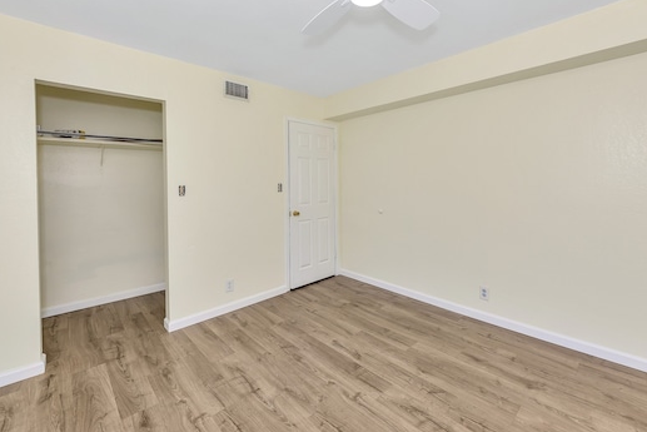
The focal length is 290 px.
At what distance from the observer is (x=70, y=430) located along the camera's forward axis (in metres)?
1.77

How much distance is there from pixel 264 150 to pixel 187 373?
228cm

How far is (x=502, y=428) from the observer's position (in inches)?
67.5

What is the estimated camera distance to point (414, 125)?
3.33 m

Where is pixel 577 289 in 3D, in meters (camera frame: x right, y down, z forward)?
(2.07, 0.59, 2.40)

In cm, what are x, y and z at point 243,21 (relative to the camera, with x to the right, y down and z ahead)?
(-58, -141, 208)

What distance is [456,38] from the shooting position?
232cm

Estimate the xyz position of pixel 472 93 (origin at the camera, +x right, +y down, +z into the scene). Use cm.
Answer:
(148, -122, 283)

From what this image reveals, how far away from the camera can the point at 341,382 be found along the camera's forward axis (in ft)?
7.01

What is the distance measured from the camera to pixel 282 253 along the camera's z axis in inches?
146

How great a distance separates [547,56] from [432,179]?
143cm

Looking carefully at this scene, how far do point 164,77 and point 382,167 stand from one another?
253 cm

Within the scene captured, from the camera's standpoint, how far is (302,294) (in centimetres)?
370

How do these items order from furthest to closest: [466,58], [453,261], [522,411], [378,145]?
[378,145] → [453,261] → [466,58] → [522,411]

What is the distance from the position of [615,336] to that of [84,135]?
489 centimetres

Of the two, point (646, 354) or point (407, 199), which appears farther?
point (407, 199)

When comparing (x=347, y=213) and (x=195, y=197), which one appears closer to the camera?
(x=195, y=197)

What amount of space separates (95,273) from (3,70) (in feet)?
7.18

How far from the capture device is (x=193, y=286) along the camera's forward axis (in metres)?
2.99

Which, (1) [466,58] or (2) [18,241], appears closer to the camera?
(2) [18,241]

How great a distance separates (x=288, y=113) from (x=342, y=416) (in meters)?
3.11

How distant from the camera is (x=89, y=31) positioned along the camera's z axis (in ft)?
7.23

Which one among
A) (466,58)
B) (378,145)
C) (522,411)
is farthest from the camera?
(378,145)
